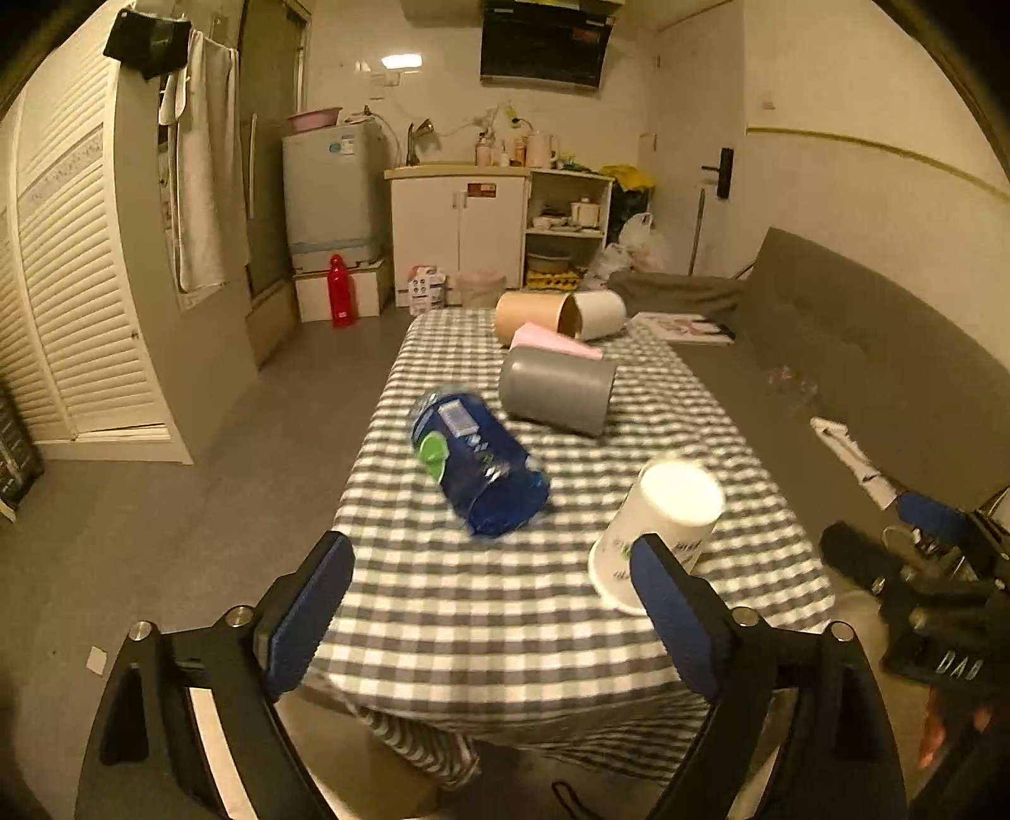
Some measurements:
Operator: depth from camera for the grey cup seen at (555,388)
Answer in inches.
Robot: 13.2 in
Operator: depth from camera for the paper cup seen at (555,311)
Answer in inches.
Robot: 17.3 in
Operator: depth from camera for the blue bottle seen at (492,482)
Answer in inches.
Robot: 9.0 in
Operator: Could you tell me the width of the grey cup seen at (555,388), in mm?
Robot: 66 mm
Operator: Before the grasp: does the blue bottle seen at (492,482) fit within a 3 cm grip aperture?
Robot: no
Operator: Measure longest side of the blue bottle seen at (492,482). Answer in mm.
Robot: 120 mm
